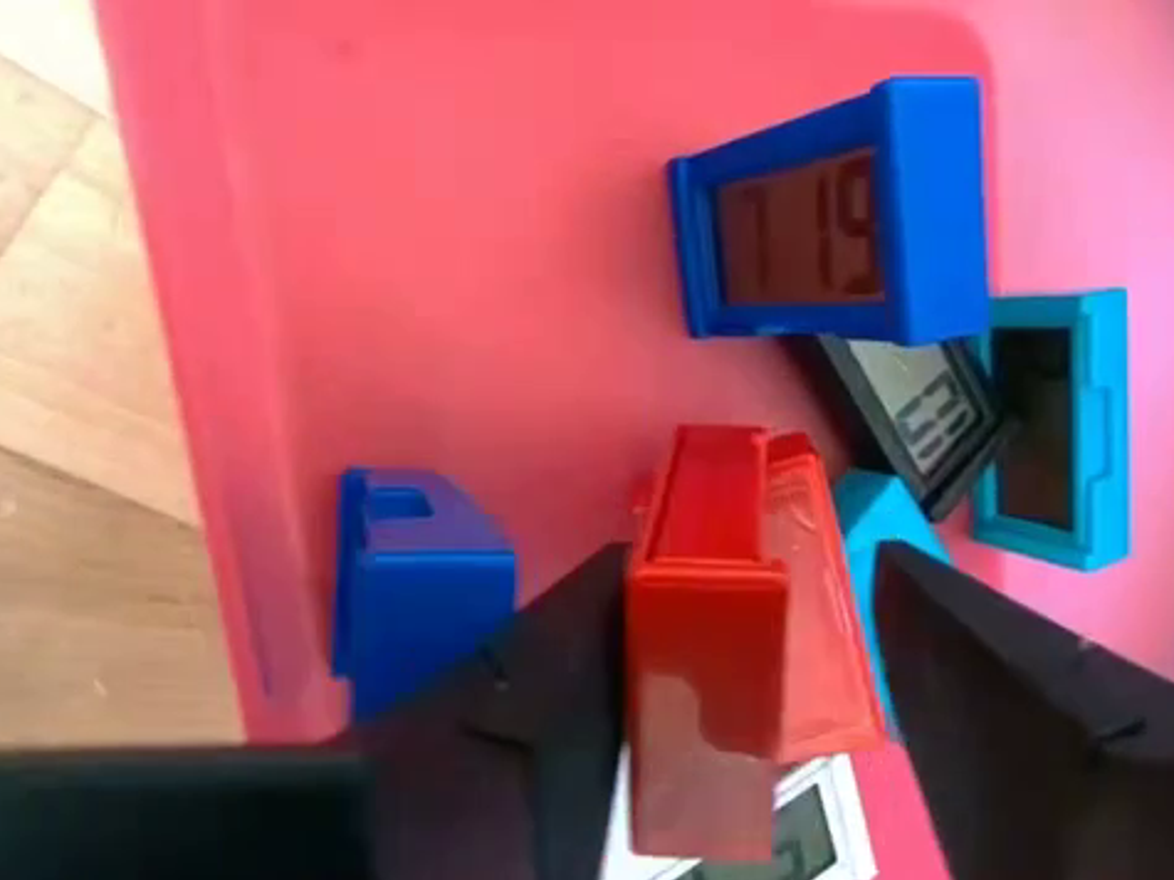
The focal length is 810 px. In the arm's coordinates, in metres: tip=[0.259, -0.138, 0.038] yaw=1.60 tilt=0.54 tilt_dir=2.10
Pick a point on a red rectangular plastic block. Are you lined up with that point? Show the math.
Red rectangular plastic block: pixel (722, 643)
Spot straight below the gripper: (612, 506)
Error right in the image ≈ -0.017 m, ignoring height (the point only appears right of the landing spot because of the viewpoint)
Error up in the image ≈ -0.002 m
Image right, in the arm's axes = (cos(yaw), sin(yaw)) = (cos(1.60), sin(1.60)) = (-0.029, 1.000)
Image up, in the arm's axes = (-sin(yaw), cos(yaw)) = (-1.000, -0.029)
Move = error right × image right + error up × image up = -0.017 × (-0.029, 1.000) + (-0.002) × (-1.000, -0.029) = (0.002, -0.017) m
New position = tip + move = (0.259, -0.138) + (0.002, -0.017) = (0.261, -0.155) m
Length of the move = √(0.002² + (-0.017)²) = 0.017 m
Lined up (within 0.02 m)? 0.017 < 0.02, so yes
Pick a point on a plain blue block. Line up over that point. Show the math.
Plain blue block: pixel (421, 584)
Spot straight below the gripper: (612, 506)
Error right in the image ≈ -0.047 m
Error up in the image ≈ 0.007 m, ignoring height (the point only appears below the landing spot because of the viewpoint)
Image right, in the arm's axes = (cos(yaw), sin(yaw)) = (cos(1.60), sin(1.60)) = (-0.029, 1.000)
Image up, in the arm's axes = (-sin(yaw), cos(yaw)) = (-1.000, -0.029)
Move = error right × image right + error up × image up = -0.047 × (-0.029, 1.000) + 0.007 × (-1.000, -0.029) = (-0.006, -0.047) m
New position = tip + move = (0.259, -0.138) + (-0.006, -0.047) = (0.253, -0.185) m
Length of the move = √((-0.006)² + (-0.047)²) = 0.047 m
Already lined up (within 0.02 m)? 0.047 ≥ 0.02, so no
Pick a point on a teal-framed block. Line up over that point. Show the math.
Teal-framed block: pixel (1044, 431)
Spot straight below the gripper: (612, 506)
Error right in the image ≈ 0.097 m
Error up in the image ≈ 0.011 m
Image right, in the arm's axes = (cos(yaw), sin(yaw)) = (cos(1.60), sin(1.60)) = (-0.029, 1.000)
Image up, in the arm's axes = (-sin(yaw), cos(yaw)) = (-1.000, -0.029)
Move = error right × image right + error up × image up = 0.097 × (-0.029, 1.000) + 0.011 × (-1.000, -0.029) = (-0.014, 0.097) m
New position = tip + move = (0.259, -0.138) + (-0.014, 0.097) = (0.245, -0.041) m
Length of the move = √((-0.014)² + 0.097²) = 0.098 m
Already lined up (within 0.02 m)? 0.098 ≥ 0.02, so no
